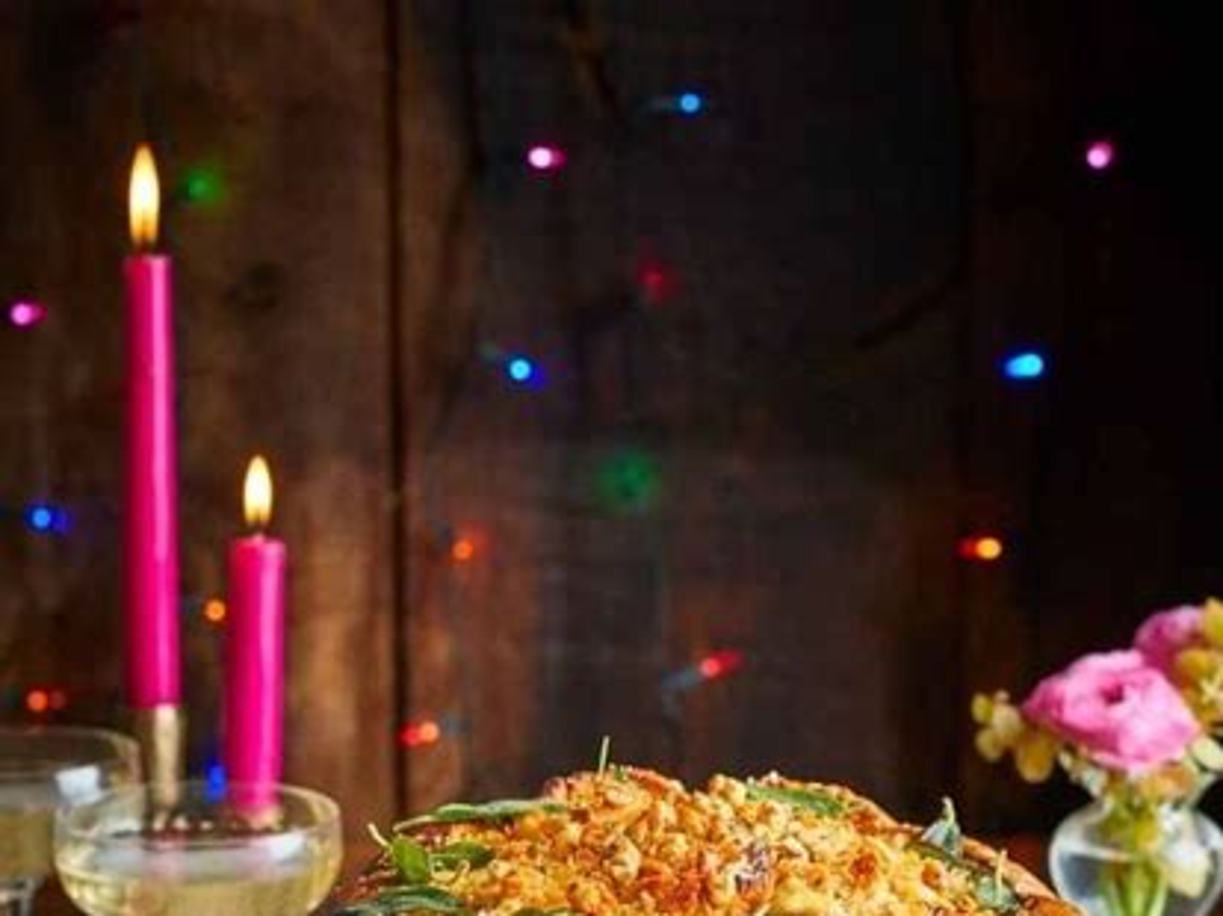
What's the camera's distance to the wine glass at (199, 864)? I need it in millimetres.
About 1613 millimetres from the camera.

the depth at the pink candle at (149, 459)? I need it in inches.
That's 67.9 inches.

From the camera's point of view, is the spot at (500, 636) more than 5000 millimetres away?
nope

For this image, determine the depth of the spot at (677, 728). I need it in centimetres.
Somewhere near 230.1 centimetres.

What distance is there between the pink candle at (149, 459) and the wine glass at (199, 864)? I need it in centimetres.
About 18.9 centimetres apart.

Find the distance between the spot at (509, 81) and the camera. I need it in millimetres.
It's about 2161 millimetres away.

